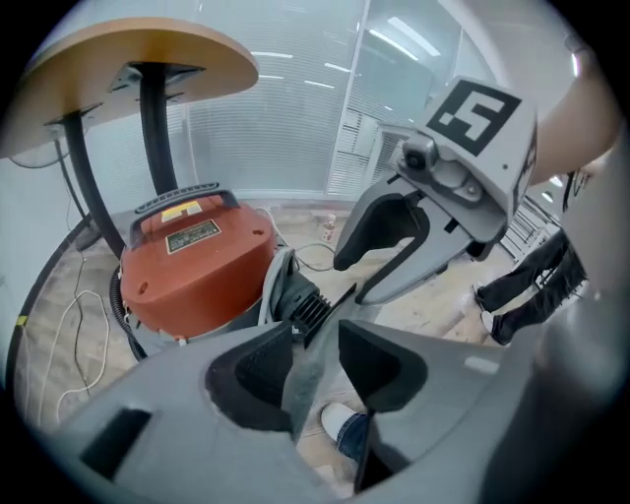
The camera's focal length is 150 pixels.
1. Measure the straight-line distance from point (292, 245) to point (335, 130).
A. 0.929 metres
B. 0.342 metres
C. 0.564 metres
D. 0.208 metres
A. 0.929 metres
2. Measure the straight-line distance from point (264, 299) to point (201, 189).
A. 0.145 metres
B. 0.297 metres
A. 0.145 metres
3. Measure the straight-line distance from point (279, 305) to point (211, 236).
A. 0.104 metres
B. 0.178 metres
A. 0.104 metres
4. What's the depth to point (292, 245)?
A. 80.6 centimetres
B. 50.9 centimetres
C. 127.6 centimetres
A. 80.6 centimetres
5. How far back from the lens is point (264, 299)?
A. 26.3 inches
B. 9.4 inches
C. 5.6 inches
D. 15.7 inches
C. 5.6 inches
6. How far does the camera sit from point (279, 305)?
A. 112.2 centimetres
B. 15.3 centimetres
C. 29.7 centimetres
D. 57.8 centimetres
B. 15.3 centimetres
